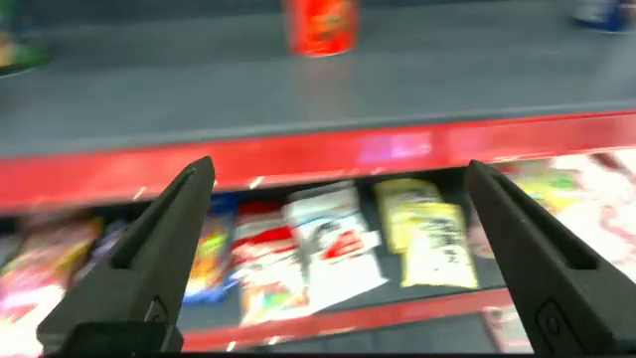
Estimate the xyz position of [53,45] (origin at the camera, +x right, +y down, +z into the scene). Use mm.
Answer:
(-346, -186, 421)

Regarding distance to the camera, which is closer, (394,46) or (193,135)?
(193,135)

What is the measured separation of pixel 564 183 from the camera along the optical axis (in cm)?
56.2

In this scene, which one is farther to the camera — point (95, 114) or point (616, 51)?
point (616, 51)

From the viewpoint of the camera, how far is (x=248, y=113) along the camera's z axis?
302 millimetres

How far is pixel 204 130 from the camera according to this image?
283 mm

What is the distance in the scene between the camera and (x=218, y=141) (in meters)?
0.28

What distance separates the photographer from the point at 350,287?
605mm

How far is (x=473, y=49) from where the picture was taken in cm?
39.5

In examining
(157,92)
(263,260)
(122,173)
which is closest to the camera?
(122,173)

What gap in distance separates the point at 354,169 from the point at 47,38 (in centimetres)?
46.5

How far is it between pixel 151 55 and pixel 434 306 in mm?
621

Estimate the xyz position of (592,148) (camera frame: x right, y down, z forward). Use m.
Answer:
(0.268, -0.037, 0.313)

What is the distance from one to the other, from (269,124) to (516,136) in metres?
0.23

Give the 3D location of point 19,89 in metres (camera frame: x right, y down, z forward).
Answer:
(-0.314, -0.103, 0.340)

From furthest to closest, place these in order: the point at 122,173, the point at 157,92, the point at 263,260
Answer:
the point at 263,260, the point at 157,92, the point at 122,173

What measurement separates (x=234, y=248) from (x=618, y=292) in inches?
24.51

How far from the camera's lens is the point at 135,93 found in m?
0.33

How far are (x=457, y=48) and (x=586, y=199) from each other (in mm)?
455

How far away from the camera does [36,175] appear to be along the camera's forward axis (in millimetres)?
267

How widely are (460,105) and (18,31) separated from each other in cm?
46.6

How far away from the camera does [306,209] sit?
67.3 cm

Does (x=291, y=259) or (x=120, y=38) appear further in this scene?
(x=291, y=259)
